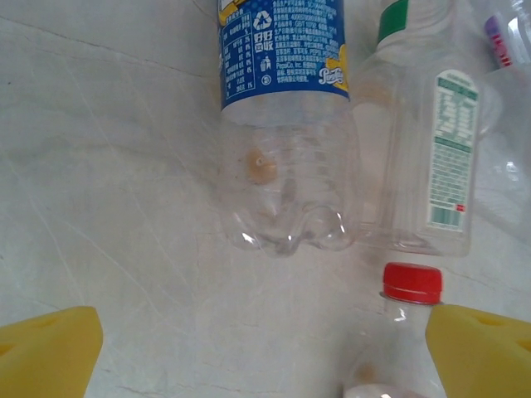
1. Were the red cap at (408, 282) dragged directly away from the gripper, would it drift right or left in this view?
right
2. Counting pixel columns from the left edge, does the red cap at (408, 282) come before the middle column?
no
